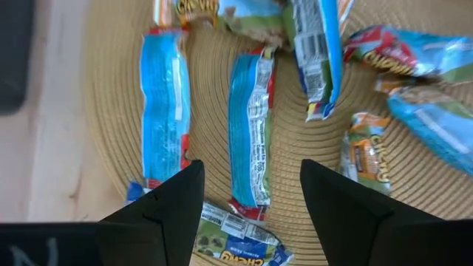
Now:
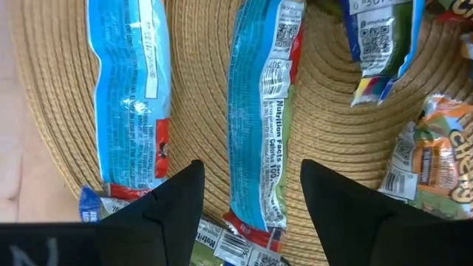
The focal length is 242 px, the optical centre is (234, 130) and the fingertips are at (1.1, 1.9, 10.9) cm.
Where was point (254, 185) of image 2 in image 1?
[246, 176]
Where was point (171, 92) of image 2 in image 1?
[190, 116]
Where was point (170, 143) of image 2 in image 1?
[190, 150]
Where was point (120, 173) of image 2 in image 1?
[157, 171]
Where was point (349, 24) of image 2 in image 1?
[300, 72]
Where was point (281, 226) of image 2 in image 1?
[266, 204]
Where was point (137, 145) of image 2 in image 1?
[169, 151]
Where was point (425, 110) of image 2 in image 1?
[353, 122]
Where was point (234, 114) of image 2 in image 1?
[232, 129]
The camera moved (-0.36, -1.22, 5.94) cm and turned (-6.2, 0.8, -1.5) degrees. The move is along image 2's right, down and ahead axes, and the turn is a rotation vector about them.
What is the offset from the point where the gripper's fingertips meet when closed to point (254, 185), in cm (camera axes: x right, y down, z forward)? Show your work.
In image 1: (246, 176)
Lens distortion: small
With the camera's turn undone = (246, 176) rotated by (6.2, -0.8, 1.5) degrees = (242, 150)
Shift in y = 150 - 185 = -35 px
Pixels from centre = 150 - 130 = 20 px
Depth = (focal length * move down - pixels from centre * move ahead) / shift = (242 * (-1.22) - 20 * 5.94) / (-35) = (-295.24 - 118.8) / (-35) = -414.04 / (-35) = 11.8 cm
Right of the camera = (x - centre x) * depth / focal length = (254 - 234) * 11.8 / 242 = 1.0 cm
Down from the camera = (y - centre y) * depth / focal length = (185 - 130) * 11.8 / 242 = 2.7 cm
From the fingertips = (right, down, depth) - fingertips = (1.0, 2.7, 11.8) - (1.1, 1.9, 10.9) = (-0.1, 0.8, 0.9) cm
Between the fingers? maybe
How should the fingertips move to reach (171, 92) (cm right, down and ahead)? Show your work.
In image 1: (190, 116)
Lens distortion: small
With the camera's turn undone = (190, 116) rotated by (6.2, -0.8, 1.5) degrees = (187, 88)
Shift in x = 187 - 171 = 16 px
Pixels from centre = 187 - 234 = -47 px
Depth = (focal length * move right - pixels from centre * move ahead) / shift = (242 * (-0.36) - (-47) * 5.94) / 16 = (-87.12 - (-279.18)) / 16 = 192.06 / 16 = 12.0 cm
Right of the camera = (x - centre x) * depth / focal length = (171 - 234) * 12.0 / 242 = -3.1 cm
Down from the camera = (y - centre y) * depth / focal length = (92 - 130) * 12.0 / 242 = -1.9 cm
From the fingertips = (right, down, depth) - fingertips = (-3.1, -1.9, 12.0) - (1.1, 1.9, 10.9) = (-4.2, -3.8, 1.1) cm
Between the fingers? no
